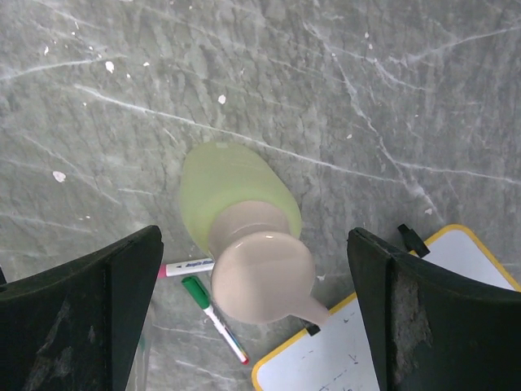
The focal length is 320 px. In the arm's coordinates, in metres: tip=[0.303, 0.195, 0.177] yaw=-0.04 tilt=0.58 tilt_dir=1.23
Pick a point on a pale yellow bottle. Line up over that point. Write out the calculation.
Pale yellow bottle: pixel (239, 212)
Spot straight below the gripper: (259, 229)
Error right in the image ≈ -0.008 m
Error up in the image ≈ 0.002 m
Image right, in the arm's axes = (cos(yaw), sin(yaw)) = (cos(-0.04), sin(-0.04)) = (0.999, -0.040)
Image up, in the arm's axes = (-sin(yaw), cos(yaw)) = (0.040, 0.999)
Move = error right · image right + error up · image up = -0.008 · (0.999, -0.040) + 0.002 · (0.040, 0.999) = (-0.008, 0.002) m
New position = tip + move = (0.303, 0.195) + (-0.008, 0.002) = (0.295, 0.197) m
Length of the move = √((-0.008)² + 0.002²) = 0.008 m
Lined up before the move (within 0.02 m)? 0.008 < 0.02, so yes
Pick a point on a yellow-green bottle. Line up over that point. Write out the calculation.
Yellow-green bottle: pixel (225, 174)
Spot straight below the gripper: (259, 229)
Error right in the image ≈ -0.012 m
Error up in the image ≈ 0.011 m
Image right, in the arm's axes = (cos(yaw), sin(yaw)) = (cos(-0.04), sin(-0.04)) = (0.999, -0.040)
Image up, in the arm's axes = (-sin(yaw), cos(yaw)) = (0.040, 0.999)
Move = error right · image right + error up · image up = -0.012 · (0.999, -0.040) + 0.011 · (0.040, 0.999) = (-0.012, 0.011) m
New position = tip + move = (0.303, 0.195) + (-0.012, 0.011) = (0.291, 0.206) m
Length of the move = √((-0.012)² + 0.011²) = 0.016 m
Lined up before the move (within 0.02 m)? 0.016 < 0.02, so yes
